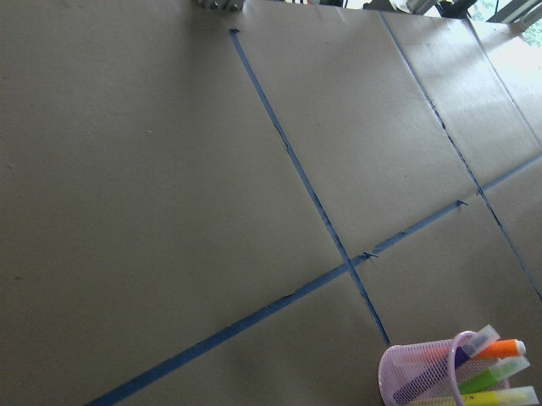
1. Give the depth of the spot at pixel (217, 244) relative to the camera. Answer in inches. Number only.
16
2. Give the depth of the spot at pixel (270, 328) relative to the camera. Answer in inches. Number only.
15
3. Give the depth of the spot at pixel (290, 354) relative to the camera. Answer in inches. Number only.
15
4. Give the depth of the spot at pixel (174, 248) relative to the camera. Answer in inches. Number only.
15
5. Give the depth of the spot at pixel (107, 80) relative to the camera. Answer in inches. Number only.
16
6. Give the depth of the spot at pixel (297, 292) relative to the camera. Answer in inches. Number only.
17
